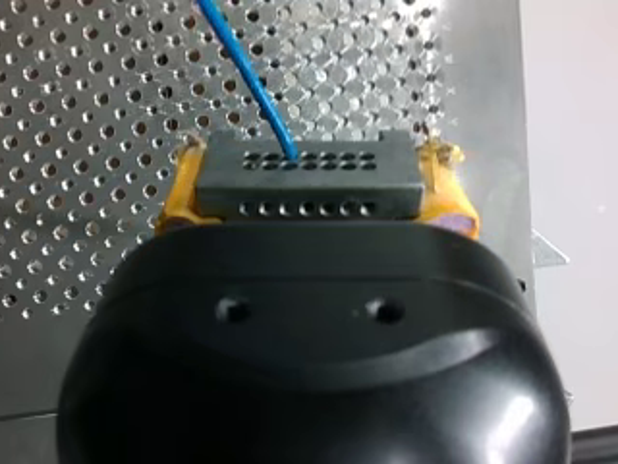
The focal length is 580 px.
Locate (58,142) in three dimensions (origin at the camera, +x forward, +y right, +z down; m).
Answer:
(0.361, -0.157, -0.057)

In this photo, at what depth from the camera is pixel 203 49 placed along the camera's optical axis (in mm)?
362

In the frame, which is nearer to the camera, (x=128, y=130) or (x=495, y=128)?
(x=128, y=130)

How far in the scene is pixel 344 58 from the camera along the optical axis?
372 mm

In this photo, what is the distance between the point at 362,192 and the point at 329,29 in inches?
10.89

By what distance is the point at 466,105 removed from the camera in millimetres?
386

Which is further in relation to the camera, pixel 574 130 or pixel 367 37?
pixel 574 130

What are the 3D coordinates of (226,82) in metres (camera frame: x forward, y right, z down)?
(0.369, -0.053, -0.096)

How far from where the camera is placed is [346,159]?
12.7cm

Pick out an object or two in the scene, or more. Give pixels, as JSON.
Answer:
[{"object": "dark grey connector", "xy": [306, 174]}, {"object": "blue cable", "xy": [253, 82]}]

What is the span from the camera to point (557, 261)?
42.7 cm

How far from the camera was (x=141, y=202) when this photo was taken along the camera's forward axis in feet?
1.22

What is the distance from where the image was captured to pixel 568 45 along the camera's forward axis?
15.97 inches

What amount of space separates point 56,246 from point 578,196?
0.36 meters

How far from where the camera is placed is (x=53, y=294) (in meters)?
0.37

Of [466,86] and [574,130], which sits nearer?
[466,86]

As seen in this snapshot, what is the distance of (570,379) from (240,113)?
32.1 cm

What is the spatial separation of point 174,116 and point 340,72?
4.32 inches
